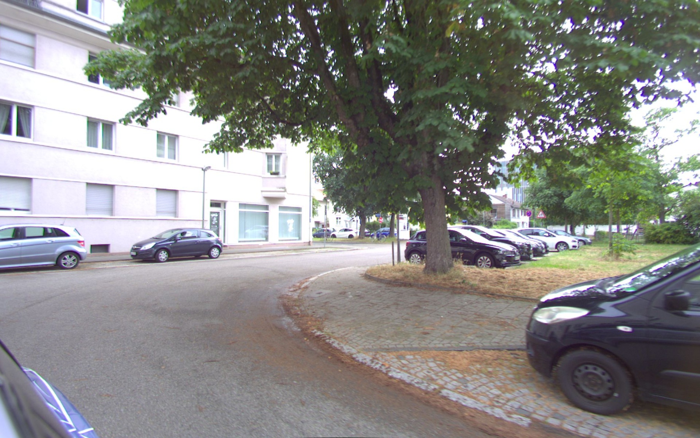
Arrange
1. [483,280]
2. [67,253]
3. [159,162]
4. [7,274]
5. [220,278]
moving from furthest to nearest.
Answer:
[159,162], [67,253], [7,274], [220,278], [483,280]

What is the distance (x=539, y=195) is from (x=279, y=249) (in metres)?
22.7

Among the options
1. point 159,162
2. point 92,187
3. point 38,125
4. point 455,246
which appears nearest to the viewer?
point 455,246

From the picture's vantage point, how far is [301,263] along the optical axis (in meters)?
15.4

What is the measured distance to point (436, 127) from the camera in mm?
5483

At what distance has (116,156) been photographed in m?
17.7

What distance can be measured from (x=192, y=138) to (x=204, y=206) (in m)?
4.05

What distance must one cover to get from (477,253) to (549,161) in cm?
404

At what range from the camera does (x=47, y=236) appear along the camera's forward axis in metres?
12.9

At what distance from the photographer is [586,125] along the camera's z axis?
33.2 feet

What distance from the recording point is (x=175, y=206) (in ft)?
66.0

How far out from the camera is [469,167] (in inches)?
342

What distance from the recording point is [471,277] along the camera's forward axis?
27.1 feet

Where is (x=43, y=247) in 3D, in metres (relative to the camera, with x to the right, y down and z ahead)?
(-10.25, 0.98, 12.38)

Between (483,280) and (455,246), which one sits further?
(455,246)

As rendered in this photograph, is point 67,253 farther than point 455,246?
Yes

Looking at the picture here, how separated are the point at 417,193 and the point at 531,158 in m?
4.81

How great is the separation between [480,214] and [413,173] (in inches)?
86.1

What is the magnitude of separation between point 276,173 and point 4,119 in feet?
44.8

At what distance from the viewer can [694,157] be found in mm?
29923

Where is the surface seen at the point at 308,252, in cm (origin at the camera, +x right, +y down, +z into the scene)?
(-225, 210, 2298)

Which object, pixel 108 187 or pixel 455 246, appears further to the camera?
pixel 108 187

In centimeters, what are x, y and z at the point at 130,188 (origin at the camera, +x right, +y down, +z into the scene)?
(-1075, -140, 1829)
